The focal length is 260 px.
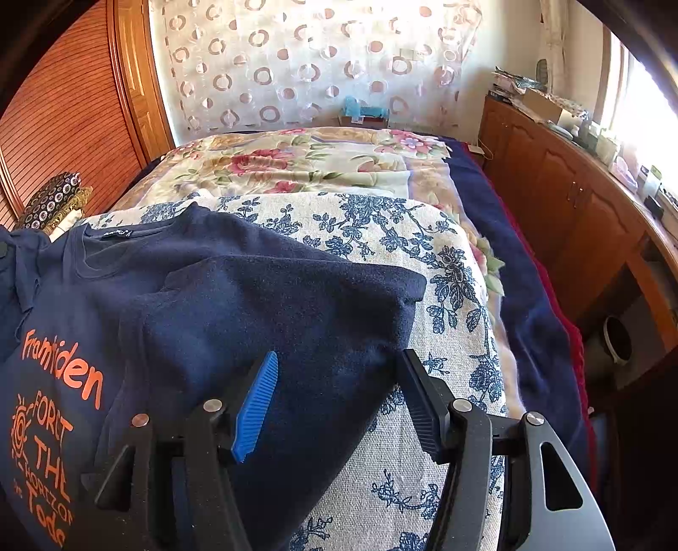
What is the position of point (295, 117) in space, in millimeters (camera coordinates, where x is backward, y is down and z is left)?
(-1560, -1212, 292)

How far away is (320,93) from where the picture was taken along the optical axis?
55.80 inches

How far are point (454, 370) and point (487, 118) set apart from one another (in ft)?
6.492

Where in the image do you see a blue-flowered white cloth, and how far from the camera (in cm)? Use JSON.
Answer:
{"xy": [402, 237], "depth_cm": 19.2}

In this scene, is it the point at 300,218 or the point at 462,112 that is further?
the point at 462,112

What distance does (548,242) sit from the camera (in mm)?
955

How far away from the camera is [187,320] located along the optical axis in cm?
12.4

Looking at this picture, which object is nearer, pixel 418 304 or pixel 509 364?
pixel 418 304

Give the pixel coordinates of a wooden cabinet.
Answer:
(571,203)

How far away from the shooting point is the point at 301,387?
0.377 feet

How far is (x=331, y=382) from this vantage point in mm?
116

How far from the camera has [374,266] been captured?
152 mm

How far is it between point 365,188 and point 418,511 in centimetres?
74.4

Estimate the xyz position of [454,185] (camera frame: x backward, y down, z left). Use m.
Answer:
(-0.738, -0.332, -0.369)

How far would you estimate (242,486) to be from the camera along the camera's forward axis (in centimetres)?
8.7

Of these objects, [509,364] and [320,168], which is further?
[320,168]

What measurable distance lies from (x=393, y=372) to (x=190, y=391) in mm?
97

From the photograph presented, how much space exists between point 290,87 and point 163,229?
1769mm

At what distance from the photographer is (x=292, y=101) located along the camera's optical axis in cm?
146.2
